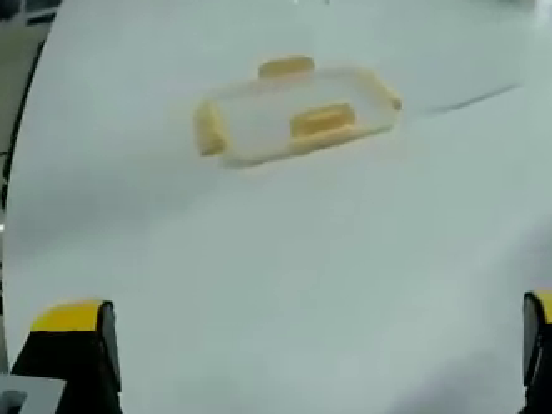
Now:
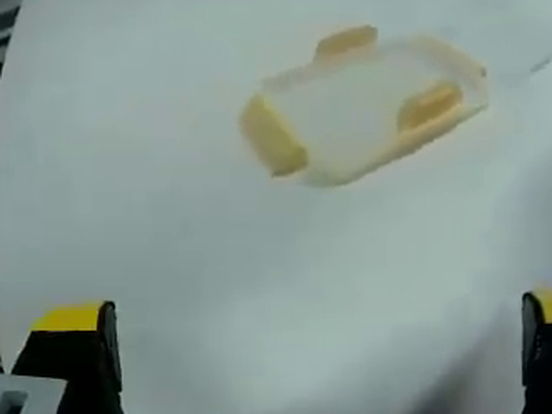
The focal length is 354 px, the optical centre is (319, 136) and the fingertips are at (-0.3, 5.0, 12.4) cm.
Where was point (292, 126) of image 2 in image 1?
[221, 123]
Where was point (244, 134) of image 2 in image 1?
[192, 124]
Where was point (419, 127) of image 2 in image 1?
[310, 136]
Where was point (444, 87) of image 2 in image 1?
[332, 109]
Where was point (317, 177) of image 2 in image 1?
[231, 161]
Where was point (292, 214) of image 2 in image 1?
[201, 180]
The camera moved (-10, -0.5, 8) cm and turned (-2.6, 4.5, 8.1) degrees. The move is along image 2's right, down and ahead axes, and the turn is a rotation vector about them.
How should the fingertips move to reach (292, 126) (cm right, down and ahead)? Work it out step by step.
Match in image 1: (221, 123)
Lens distortion: small
Corrected for the turn = (221, 123) rotated by (2.6, -4.5, -8.1) degrees = (188, 123)
Disparity in x = 188 - 292 = -104 px
Pixels from centre = 188 - 319 = -131 px
Depth = (focal length * move right - pixels from centre * move ahead) / disparity = (354 * (-10) - (-131) * 8) / (-104) = (-3540 - (-1048)) / (-104) = -2492 / (-104) = 24.0 cm
Right of the camera = (x - centre x) * depth / focal length = (292 - 319) * 24.0 / 354 = -1.8 cm
Down from the camera = (y - centre y) * depth / focal length = (126 - 136) * 24.0 / 354 = -0.7 cm
From the fingertips = (right, down, depth) - fingertips = (-1.8, -0.7, 24.0) - (-0.3, 5.0, 12.4) = (-1.5, -5.7, 11.6) cm
Would the fingertips close on that exact spot? no
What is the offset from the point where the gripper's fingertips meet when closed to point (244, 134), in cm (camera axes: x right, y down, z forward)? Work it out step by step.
Match in image 1: (192, 124)
Lens distortion: too large to triangulate
Estimated depth: about 24.2 cm
Right of the camera = (x - centre x) * depth / focal length = (244 - 319) * 24.2 / 354 = -5.1 cm
Down from the camera = (y - centre y) * depth / focal length = (134 - 136) * 24.2 / 354 = -0.1 cm
From the fingertips = (right, down, depth) - fingertips = (-5.1, -0.1, 24.2) - (-0.3, 5.0, 12.4) = (-4.8, -5.1, 11.8) cm
Would the fingertips close on that exact spot? no
